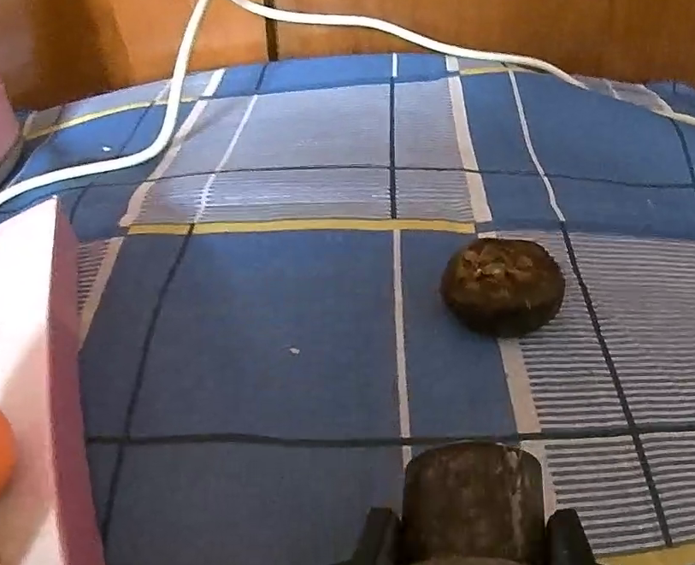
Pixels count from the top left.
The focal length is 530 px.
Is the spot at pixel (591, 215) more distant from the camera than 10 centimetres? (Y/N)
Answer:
Y
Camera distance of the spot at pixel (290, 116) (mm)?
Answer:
Its depth is about 322 millimetres.
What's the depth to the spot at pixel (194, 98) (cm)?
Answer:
Approximately 35.8 centimetres.
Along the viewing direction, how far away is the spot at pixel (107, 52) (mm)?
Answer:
Its depth is about 404 millimetres.
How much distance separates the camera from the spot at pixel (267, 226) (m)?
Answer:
0.240 metres or so.
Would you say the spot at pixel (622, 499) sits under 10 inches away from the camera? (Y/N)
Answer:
Y
